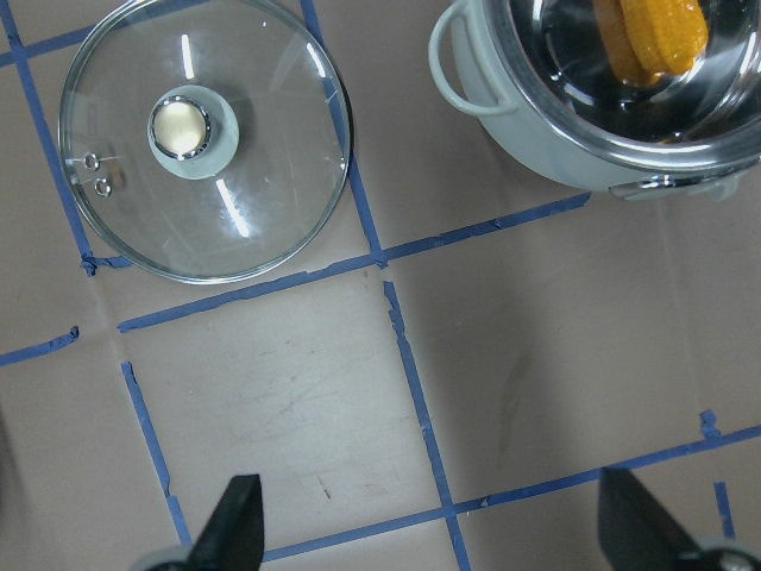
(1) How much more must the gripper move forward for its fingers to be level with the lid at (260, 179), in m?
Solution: about 0.312 metres
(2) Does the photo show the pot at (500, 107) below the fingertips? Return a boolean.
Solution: false
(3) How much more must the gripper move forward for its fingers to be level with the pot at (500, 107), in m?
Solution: about 0.191 metres
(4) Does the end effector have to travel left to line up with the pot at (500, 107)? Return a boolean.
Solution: false
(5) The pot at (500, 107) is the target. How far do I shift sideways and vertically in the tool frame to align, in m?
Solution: 0.059 metres to the right, then 0.148 metres up
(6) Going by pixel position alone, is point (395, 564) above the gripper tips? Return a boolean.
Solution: false
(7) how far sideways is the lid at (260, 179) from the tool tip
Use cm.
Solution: 11.5 centimetres to the left
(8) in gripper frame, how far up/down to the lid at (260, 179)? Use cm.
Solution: 11.6 centimetres up
